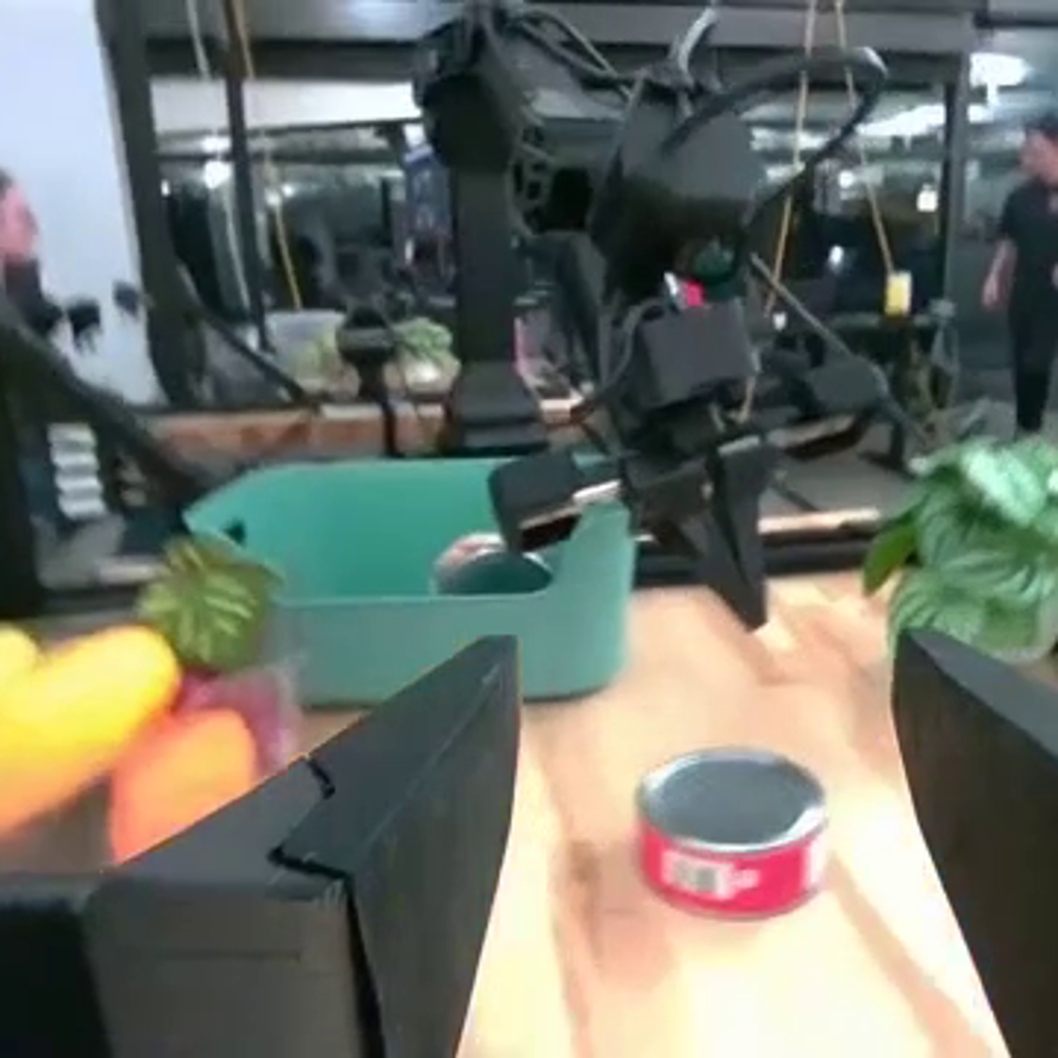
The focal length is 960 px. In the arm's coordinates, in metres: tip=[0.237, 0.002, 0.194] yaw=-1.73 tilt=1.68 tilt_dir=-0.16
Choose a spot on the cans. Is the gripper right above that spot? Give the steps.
Cans: pixel (700, 856)
Spot straight below the gripper: below the image
Error right in the image ≈ 0.010 m
Error up in the image ≈ 0.244 m
Image right, in the arm's axes = (cos(yaw), sin(yaw)) = (cos(-1.73), sin(-1.73)) = (-0.159, -0.987)
Image up, in the arm's axes = (-sin(yaw), cos(yaw)) = (0.987, -0.159)
Move = error right × image right + error up × image up = 0.010 × (-0.159, -0.987) + 0.244 × (0.987, -0.159) = (0.239, -0.049) m
New position = tip + move = (0.237, 0.002) + (0.239, -0.049) = (0.476, -0.047) m
Distance to move = √(0.239² + (-0.049)²) = 0.244 m
Lined up (within 0.02 m)? 0.244 ≥ 0.02, so no
